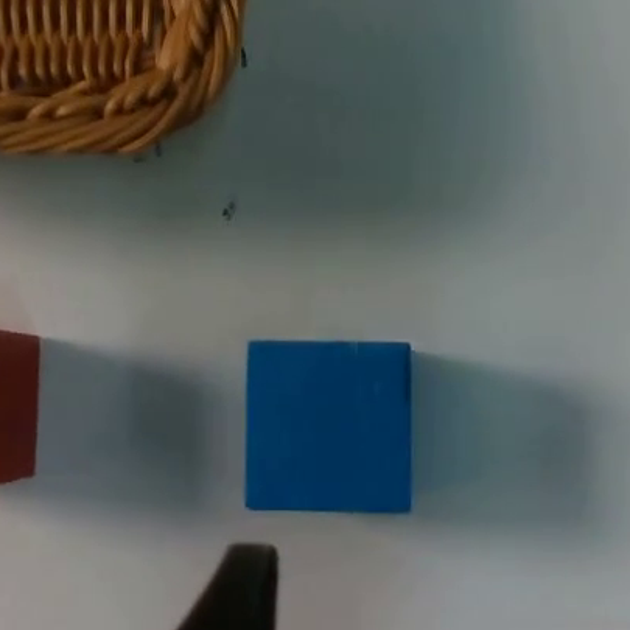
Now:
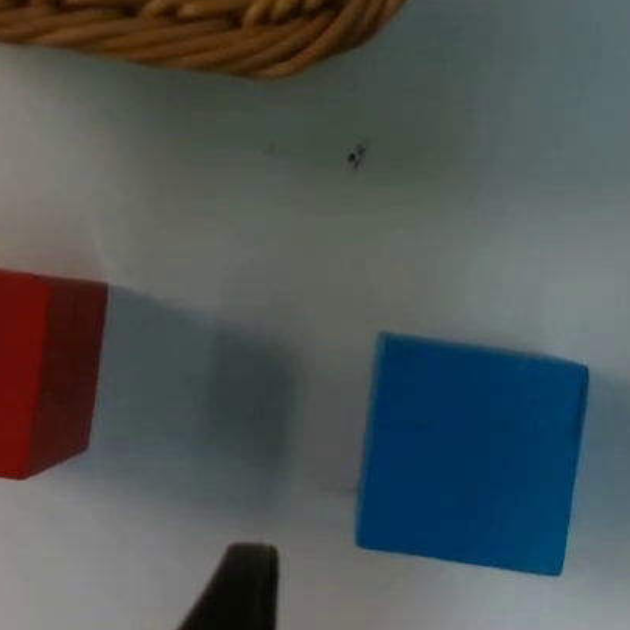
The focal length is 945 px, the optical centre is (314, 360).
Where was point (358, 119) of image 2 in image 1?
[225, 180]
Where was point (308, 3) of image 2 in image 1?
[150, 95]
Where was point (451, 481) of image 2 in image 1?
[313, 446]
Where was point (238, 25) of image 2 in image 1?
[101, 117]
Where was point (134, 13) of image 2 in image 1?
[22, 117]
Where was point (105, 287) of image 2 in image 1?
[36, 338]
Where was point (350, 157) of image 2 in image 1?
[224, 212]
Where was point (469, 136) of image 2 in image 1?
[314, 183]
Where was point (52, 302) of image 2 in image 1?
out of view
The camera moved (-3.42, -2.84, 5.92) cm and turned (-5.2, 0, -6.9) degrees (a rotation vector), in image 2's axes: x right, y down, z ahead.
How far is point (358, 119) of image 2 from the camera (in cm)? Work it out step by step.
Match in image 1: (225, 180)
Lens distortion: small
With the camera's turn undone = (225, 180) rotated by (5.2, 0, 6.9) degrees = (251, 80)
Parallax in x = 251 − 358 = -107 px
Pixels from centre = 251 − 314 = -63 px
Depth = (focal length × move right − pixels from centre × move ahead) ÷ parallax = (945 × (-3.42) − (-63) × 5.92) ÷ (-107) = (-3231.9 − (-372.96)) ÷ (-107) = -2858.94 ÷ (-107) = 26.7 cm
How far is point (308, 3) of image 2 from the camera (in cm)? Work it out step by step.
Match in image 1: (150, 95)
Lens distortion: small
With the camera's turn undone = (150, 95) rotated by (5.2, 0, 6.9) degrees = (184, -19)
Parallax in x = 184 − 308 = -124 px
Pixels from centre = 184 − 314 = -130 px
Depth = (focal length × move right − pixels from centre × move ahead) ÷ parallax = (945 × (-3.42) − (-130) × 5.92) ÷ (-124) = (-3231.9 − (-769.6)) ÷ (-124) = -2462.3 ÷ (-124) = 19.9 cm
